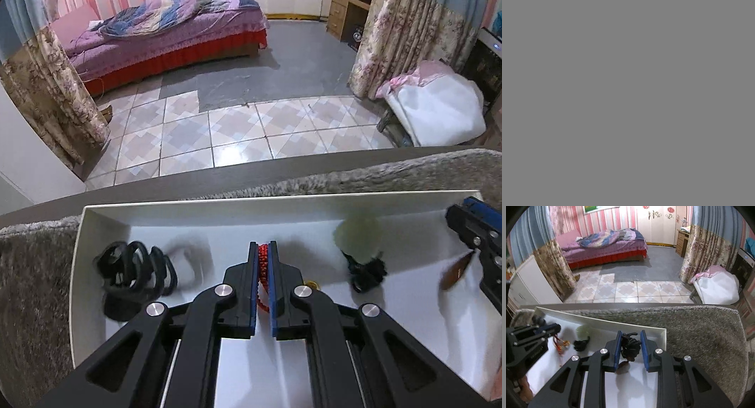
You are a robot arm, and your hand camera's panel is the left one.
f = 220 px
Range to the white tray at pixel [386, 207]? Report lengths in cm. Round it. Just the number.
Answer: 14
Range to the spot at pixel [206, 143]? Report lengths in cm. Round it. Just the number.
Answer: 125
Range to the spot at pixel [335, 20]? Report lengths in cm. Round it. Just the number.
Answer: 188
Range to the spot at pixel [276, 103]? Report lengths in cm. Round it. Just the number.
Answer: 140
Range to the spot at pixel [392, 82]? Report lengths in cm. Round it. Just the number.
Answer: 96
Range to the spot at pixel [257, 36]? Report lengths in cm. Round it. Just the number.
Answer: 149
